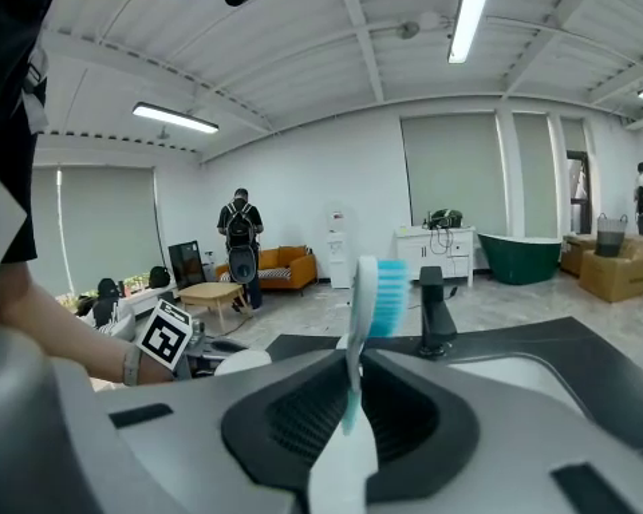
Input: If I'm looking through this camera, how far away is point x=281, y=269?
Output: Roughly 299.8 cm.
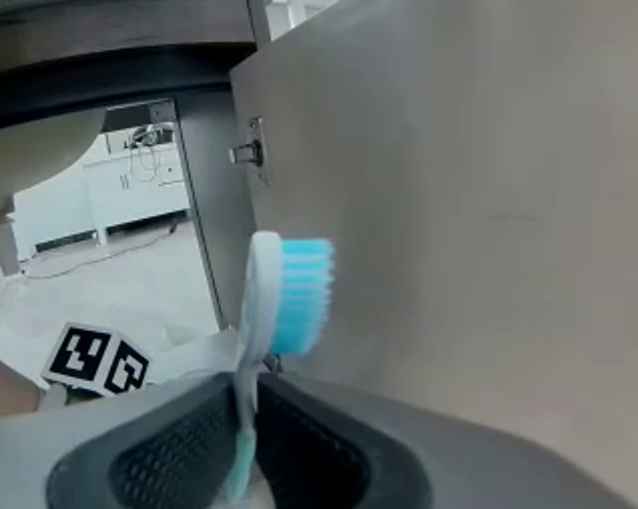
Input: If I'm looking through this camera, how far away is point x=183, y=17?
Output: Roughly 20.7 cm.
